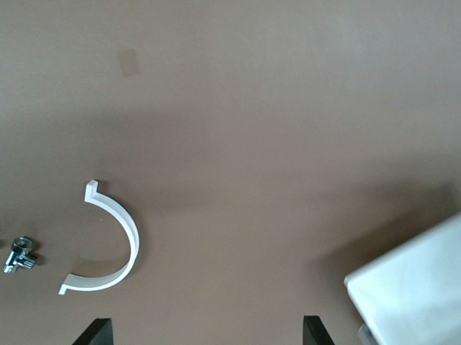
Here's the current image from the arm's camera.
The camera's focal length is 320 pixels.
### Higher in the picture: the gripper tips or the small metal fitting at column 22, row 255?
the small metal fitting at column 22, row 255

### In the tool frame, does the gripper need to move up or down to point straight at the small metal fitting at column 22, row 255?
down

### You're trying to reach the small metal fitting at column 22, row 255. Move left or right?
left

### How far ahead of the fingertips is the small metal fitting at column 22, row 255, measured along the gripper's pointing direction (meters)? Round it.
0.31 meters

